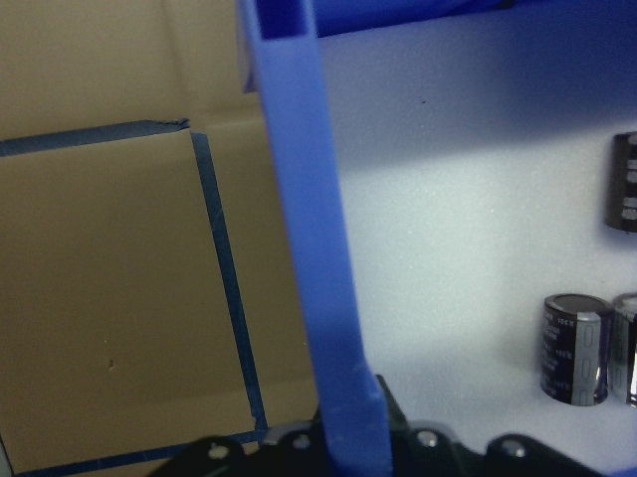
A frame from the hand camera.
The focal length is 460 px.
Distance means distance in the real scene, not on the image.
distance from the spot at pixel <141, 271> to the spot at pixel <78, 215> is roughly 2.2 in
From the viewpoint of this photo, the spot at pixel <352, 339> is 4.0 in away.
The camera is separated from the spot at pixel <47, 352> by 12.8 in.
Depth-wise, of the spot at pixel <285, 86> and the spot at pixel <141, 271>, the nearer is the spot at pixel <285, 86>.
From where the picture was taken, the spot at pixel <78, 215> is about 12.0 in away.
A straight line from the spot at pixel <285, 86> to the spot at pixel <220, 193> would be 9.1 in long.
